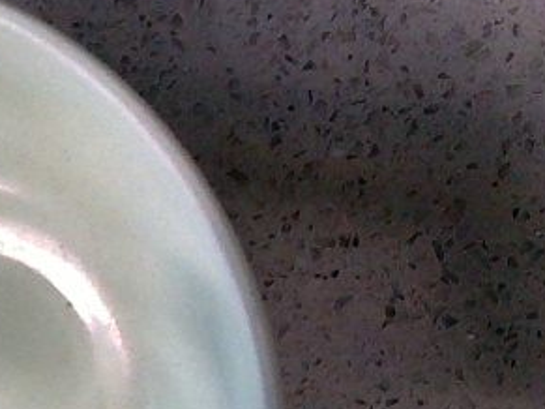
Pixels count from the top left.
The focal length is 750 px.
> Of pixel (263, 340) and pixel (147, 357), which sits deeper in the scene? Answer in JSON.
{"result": "pixel (147, 357)"}
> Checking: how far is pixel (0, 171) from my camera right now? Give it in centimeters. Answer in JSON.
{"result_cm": 14.0}
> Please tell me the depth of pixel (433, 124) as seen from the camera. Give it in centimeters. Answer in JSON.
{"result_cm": 15.2}
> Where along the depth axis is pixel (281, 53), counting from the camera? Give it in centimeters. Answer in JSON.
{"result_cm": 15.4}
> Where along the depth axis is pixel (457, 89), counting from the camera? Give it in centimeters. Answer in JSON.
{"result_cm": 15.2}
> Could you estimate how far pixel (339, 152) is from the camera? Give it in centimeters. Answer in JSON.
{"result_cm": 15.2}
